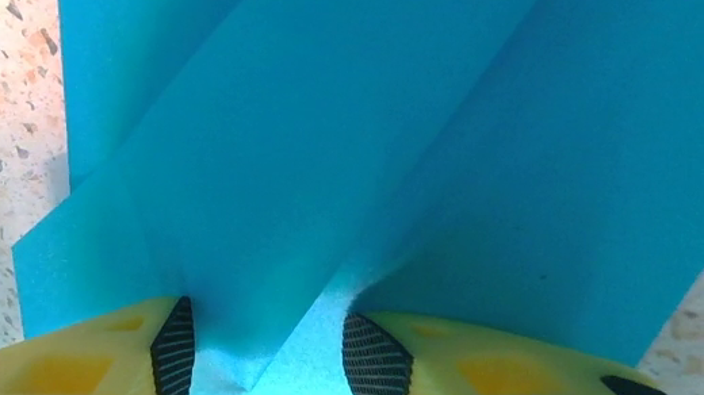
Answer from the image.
Operator: To get the tool pointing straight at the blue paper at pixel (243, 187), which way do I go and by how much? Report lengths in inches.
Robot: Left by 0.2 in, then up by 1.2 in
